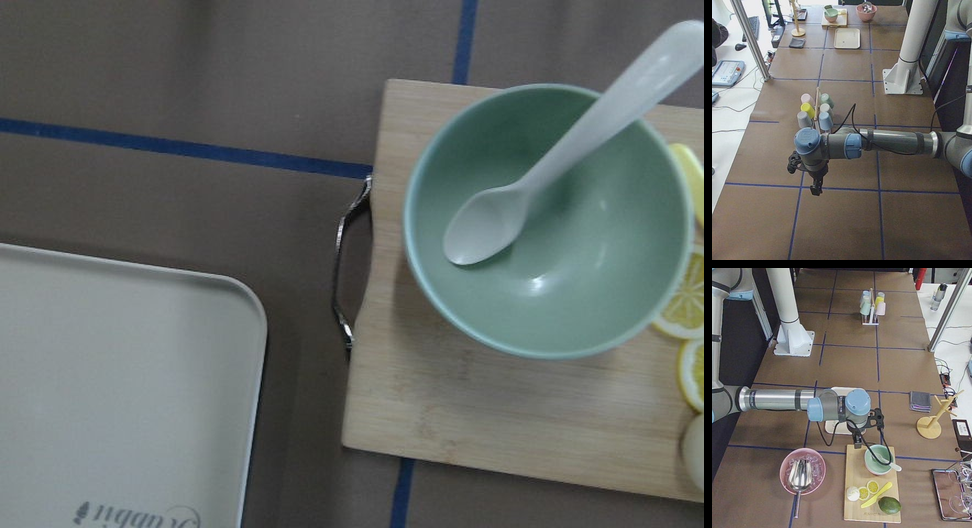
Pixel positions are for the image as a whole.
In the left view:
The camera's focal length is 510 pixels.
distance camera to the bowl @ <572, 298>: 284 mm
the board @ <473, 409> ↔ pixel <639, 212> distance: 148 mm
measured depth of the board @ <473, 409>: 316 mm
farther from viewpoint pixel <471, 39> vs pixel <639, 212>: pixel <471, 39>
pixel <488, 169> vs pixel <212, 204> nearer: pixel <488, 169>
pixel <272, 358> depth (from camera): 338 mm
